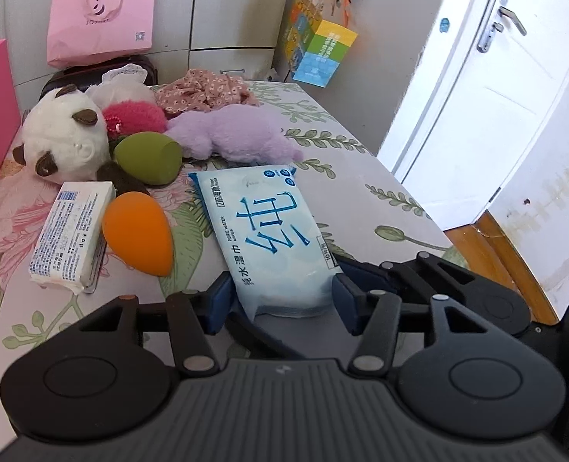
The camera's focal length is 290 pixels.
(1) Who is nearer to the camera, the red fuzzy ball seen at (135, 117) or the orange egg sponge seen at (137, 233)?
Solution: The orange egg sponge.
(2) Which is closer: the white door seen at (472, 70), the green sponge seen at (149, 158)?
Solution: The green sponge.
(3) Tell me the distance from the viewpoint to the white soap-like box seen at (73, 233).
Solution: 13.8cm.
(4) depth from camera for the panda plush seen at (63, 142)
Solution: 14.8cm.
